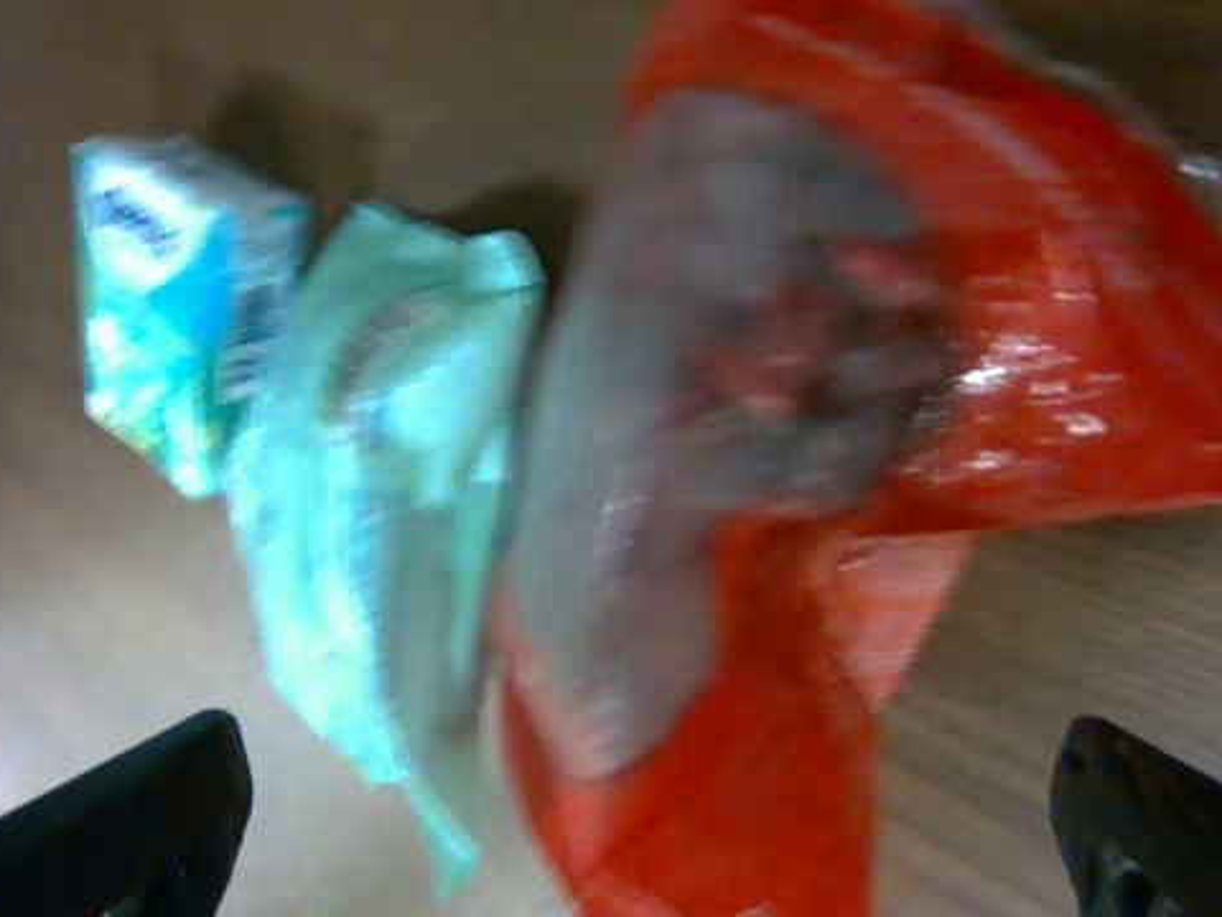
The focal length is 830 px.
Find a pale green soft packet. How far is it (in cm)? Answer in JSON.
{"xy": [375, 447], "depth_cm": 13.6}
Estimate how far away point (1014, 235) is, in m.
0.072
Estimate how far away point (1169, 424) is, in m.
0.070
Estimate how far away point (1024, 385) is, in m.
0.073
